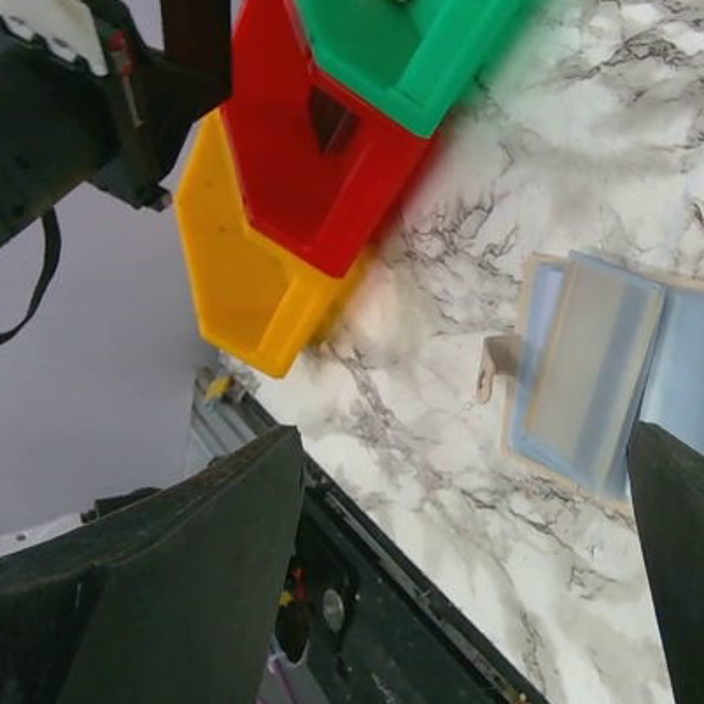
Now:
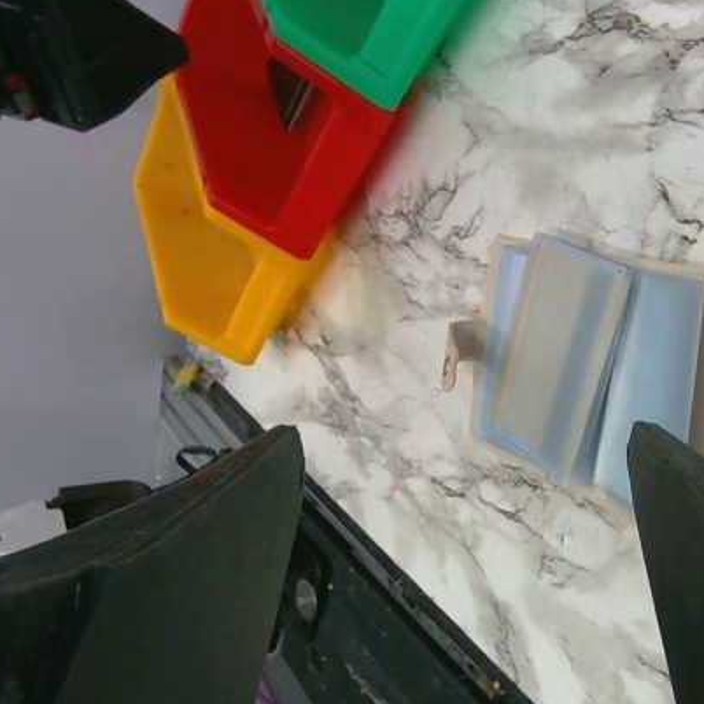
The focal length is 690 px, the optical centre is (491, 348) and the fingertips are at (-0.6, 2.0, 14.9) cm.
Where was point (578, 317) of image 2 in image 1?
[612, 333]
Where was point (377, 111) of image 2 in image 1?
[413, 138]
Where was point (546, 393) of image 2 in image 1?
[579, 407]
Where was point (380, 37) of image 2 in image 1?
[418, 68]
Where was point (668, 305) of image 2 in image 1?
[701, 322]
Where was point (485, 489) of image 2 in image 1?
[516, 501]
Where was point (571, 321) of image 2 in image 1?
[605, 336]
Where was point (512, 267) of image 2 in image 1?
[546, 283]
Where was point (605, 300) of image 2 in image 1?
[639, 316]
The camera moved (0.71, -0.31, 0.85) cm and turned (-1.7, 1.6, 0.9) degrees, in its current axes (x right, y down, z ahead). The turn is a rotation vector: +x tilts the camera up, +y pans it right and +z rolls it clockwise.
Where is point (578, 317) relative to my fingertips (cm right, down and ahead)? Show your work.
Match in image 1: (612, 333)
Lens distortion: small
With the camera's turn undone = (612, 333) rotated by (1.7, -1.6, -0.9) degrees = (592, 311)
Parallax in x = 592 − 578 = 14 px
Pixels from centre = 592 − 491 = 101 px
Depth = (focal length × move right − pixels from centre × move ahead) ÷ parallax = (690 × 0.71 − 101 × 0.85) ÷ 14 = (489.9 − 85.85) ÷ 14 = 404.05 ÷ 14 = 28.9 cm
Right of the camera = (x − centre x) × depth ÷ focal length = (578 − 491) × 28.9 ÷ 690 = 3.6 cm
Down from the camera = (y − centre y) × depth ÷ focal length = (317 − 348) × 28.9 ÷ 690 = -1.3 cm
Offset = (right, down, depth) − fingertips = (3.6, -1.3, 28.9) − (-0.6, 2.0, 14.9) = (4.2, -3.3, 14.0) cm
Between the fingers? no
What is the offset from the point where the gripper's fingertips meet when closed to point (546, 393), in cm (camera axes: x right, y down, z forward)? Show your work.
Match in image 1: (579, 407)
Lens distortion: small
With the camera's turn undone = (579, 407) rotated by (1.7, -1.6, -0.9) degrees = (560, 385)
Parallax in x = 560 − 546 = 14 px
Pixels from centre = 560 − 491 = 69 px
Depth = (focal length × move right − pixels from centre × move ahead) ÷ parallax = (690 × 0.71 − 69 × 0.85) ÷ 14 = (489.9 − 58.65) ÷ 14 = 431.25 ÷ 14 = 30.8 cm
Right of the camera = (x − centre x) × depth ÷ focal length = (546 − 491) × 30.8 ÷ 690 = 2.5 cm
Down from the camera = (y − centre y) × depth ÷ focal length = (393 − 348) × 30.8 ÷ 690 = 2.0 cm
Offset = (right, down, depth) − fingertips = (2.5, 2.0, 30.8) − (-0.6, 2.0, 14.9) = (3.1, 0.0, 15.9) cm
Between the fingers? no
